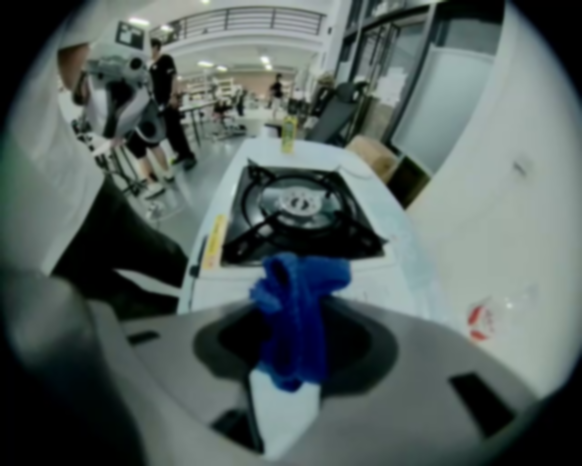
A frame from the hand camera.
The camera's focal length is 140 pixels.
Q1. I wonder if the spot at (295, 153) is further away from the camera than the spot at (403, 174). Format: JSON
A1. {"value": false}

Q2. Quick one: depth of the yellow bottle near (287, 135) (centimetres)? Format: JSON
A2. {"value_cm": 46.1}

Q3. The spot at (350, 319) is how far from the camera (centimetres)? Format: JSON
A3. {"value_cm": 6.7}

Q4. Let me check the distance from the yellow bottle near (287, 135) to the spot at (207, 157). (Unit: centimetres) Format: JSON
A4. {"value_cm": 209.6}

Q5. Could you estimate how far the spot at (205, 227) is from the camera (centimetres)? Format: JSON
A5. {"value_cm": 25.4}

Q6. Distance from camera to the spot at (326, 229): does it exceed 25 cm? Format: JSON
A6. {"value": false}

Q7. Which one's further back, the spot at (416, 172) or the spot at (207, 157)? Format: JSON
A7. {"value": "spot at (207, 157)"}

